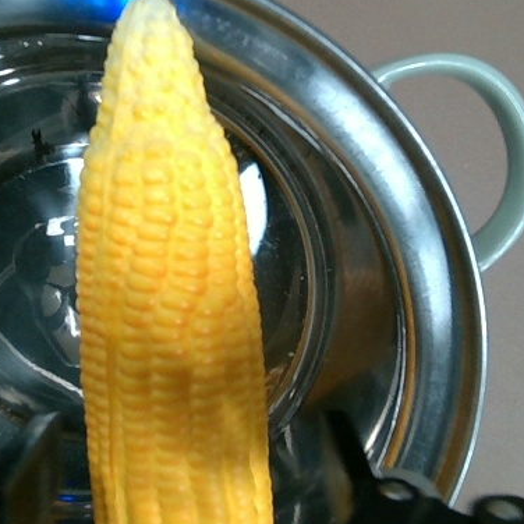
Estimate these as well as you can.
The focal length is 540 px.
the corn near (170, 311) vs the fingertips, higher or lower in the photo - Higher.
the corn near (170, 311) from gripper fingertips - 46 millimeters.
